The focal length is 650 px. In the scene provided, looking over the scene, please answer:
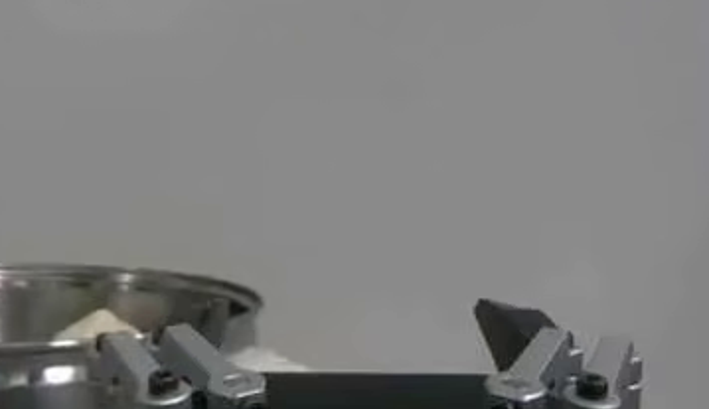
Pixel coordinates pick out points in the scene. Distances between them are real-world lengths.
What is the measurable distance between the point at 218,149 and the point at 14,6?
330mm

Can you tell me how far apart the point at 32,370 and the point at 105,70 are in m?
0.53

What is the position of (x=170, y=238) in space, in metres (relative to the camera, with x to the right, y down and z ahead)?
(-0.198, 0.035, 0.689)

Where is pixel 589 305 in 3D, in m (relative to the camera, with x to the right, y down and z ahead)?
(0.204, 0.087, 0.581)

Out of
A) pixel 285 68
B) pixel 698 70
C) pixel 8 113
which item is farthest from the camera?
pixel 8 113

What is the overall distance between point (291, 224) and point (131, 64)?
0.856 ft

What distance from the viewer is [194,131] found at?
68.3cm

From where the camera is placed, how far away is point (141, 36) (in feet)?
2.30

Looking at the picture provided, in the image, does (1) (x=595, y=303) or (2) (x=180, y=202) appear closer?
(1) (x=595, y=303)

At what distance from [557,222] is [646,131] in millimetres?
109

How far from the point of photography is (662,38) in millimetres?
563

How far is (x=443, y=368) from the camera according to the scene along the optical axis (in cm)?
61.2

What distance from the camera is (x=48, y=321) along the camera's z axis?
479mm

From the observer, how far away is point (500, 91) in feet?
1.97

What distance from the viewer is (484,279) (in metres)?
0.60

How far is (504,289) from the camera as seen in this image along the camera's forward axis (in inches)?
23.58

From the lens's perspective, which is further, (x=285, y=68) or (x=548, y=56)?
(x=285, y=68)

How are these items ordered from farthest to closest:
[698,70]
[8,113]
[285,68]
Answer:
[8,113]
[285,68]
[698,70]

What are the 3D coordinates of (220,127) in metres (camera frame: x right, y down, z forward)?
(-0.143, -0.082, 0.675)

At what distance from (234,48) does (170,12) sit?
9.0 centimetres

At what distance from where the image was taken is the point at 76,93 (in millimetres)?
722

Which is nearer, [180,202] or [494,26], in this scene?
[494,26]

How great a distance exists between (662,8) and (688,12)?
21 millimetres
